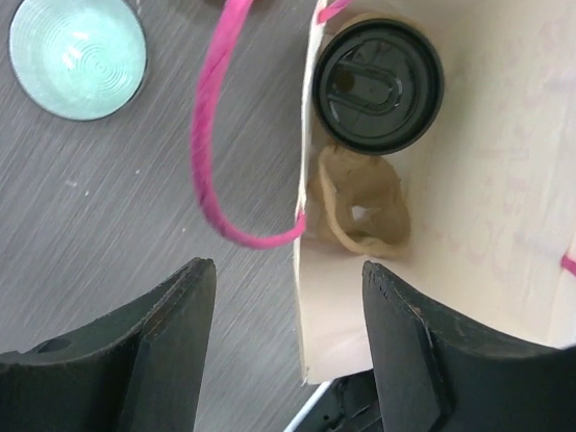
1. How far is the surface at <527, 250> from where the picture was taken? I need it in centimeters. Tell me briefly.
The surface at <527, 250> is at a depth of 21.0 centimeters.
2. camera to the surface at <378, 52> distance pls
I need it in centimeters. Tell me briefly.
The surface at <378, 52> has a depth from the camera of 27.1 centimeters.
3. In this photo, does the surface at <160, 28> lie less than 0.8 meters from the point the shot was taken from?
yes
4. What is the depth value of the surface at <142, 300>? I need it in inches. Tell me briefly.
The range from the camera to the surface at <142, 300> is 4.0 inches.
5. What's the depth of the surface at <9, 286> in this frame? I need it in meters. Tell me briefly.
The surface at <9, 286> appears at a camera distance of 0.423 meters.
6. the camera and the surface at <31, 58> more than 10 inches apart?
yes
